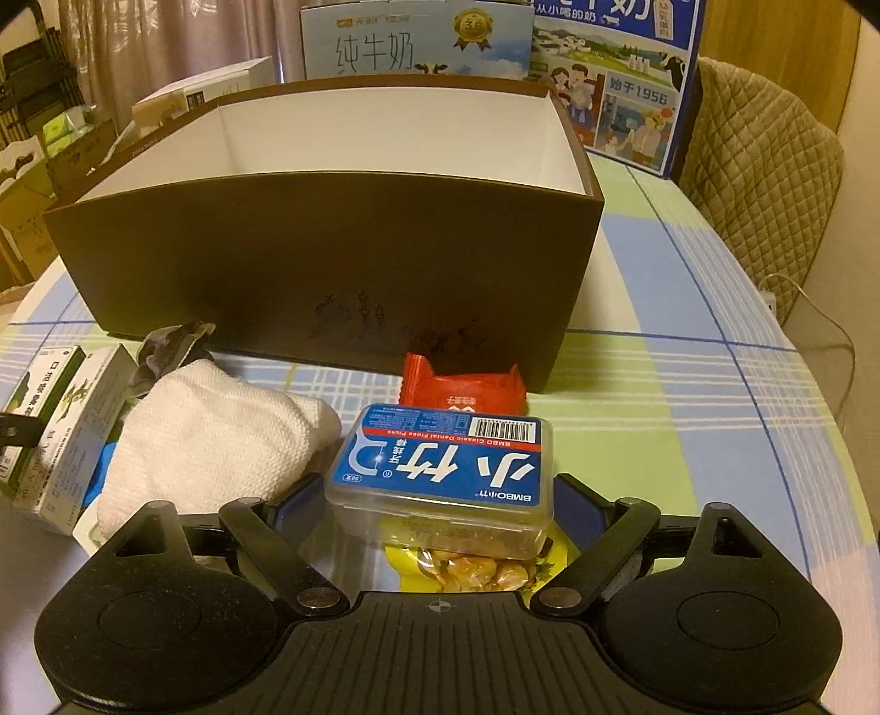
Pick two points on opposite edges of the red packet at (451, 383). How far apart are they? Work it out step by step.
Physical size ≈ 6.2 cm
Endpoints: (403, 378), (525, 393)
Apparent size = √((525 − 403)² + (393 − 378)²) = 123 px
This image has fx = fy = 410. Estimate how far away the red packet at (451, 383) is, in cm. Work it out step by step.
Distance = focal length × physical size ÷ apparent size = 410 × 6.2 ÷ 123 = 20.7 cm
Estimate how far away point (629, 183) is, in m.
0.418
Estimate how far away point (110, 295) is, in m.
0.214
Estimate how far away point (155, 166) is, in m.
0.265
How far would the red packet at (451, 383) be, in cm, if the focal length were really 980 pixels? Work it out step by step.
Distance = focal length × physical size ÷ apparent size = 980 × 6.2 ÷ 123 = 49.4 cm
